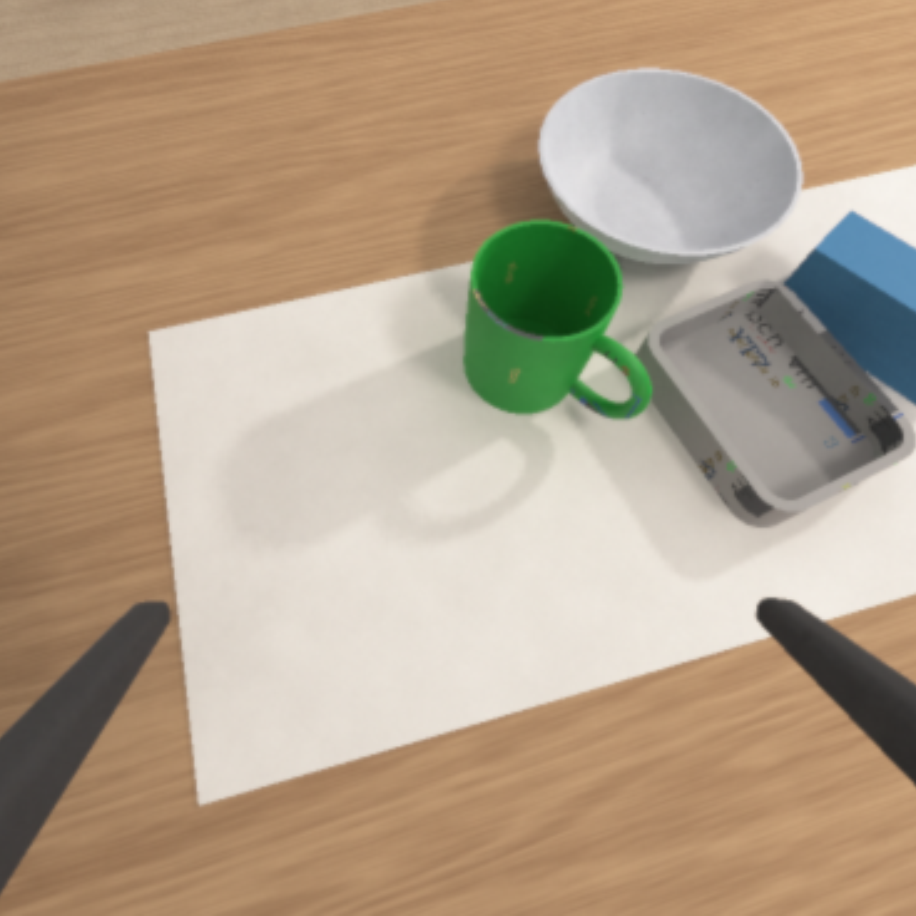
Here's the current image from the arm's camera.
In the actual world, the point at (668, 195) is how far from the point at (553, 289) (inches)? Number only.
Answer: 6
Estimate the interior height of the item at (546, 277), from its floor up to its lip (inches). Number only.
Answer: 3
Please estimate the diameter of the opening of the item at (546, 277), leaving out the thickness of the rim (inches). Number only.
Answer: 3
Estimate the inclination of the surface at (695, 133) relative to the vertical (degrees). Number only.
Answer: 42
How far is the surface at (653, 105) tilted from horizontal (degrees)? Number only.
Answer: 55
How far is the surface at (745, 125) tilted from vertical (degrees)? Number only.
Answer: 28
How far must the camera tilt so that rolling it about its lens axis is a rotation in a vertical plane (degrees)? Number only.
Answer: 67
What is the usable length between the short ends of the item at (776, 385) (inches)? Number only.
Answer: 5
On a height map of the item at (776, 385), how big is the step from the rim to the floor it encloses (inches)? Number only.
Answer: 1
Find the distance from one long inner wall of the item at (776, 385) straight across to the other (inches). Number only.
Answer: 4
